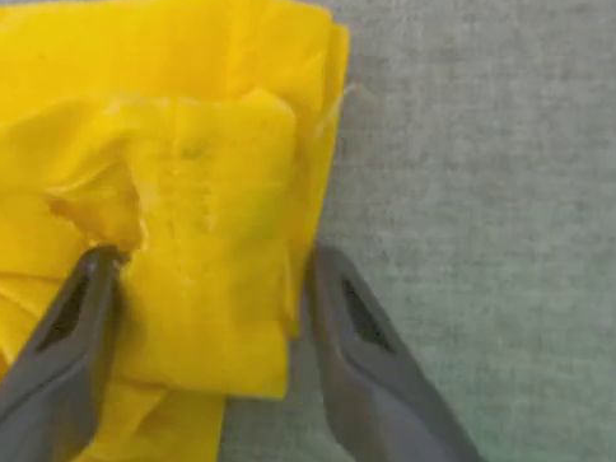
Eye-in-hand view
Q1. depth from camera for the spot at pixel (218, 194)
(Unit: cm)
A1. It's roughly 8.5 cm from the lens.

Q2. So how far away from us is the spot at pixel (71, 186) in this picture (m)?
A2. About 0.093 m.

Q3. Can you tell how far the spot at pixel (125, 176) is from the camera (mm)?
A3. The spot at pixel (125, 176) sits about 93 mm away.

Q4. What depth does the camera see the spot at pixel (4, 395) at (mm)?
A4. The spot at pixel (4, 395) sits about 72 mm away.

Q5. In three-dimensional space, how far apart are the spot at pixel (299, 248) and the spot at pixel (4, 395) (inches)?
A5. ~1.9 in

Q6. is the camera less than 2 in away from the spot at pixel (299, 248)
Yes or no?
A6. No.

